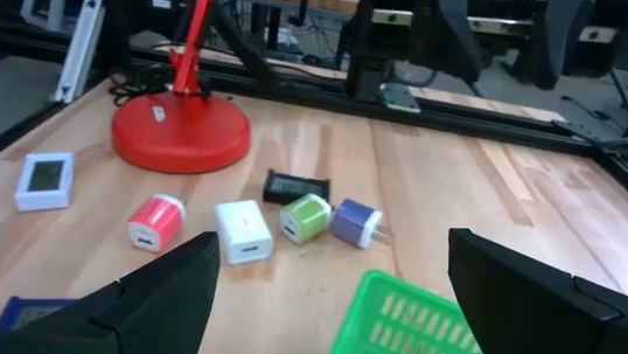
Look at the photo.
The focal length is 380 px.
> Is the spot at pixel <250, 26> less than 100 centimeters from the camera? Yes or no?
no
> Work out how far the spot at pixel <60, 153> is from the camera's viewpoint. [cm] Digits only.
34.2
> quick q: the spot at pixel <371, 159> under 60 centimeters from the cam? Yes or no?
yes
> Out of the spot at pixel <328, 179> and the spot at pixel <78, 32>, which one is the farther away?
spot at pixel <78, 32>
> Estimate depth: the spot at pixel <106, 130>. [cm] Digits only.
41.3
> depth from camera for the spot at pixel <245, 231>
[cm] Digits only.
28.9
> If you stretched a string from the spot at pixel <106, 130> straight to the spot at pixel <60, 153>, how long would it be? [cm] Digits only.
7.7
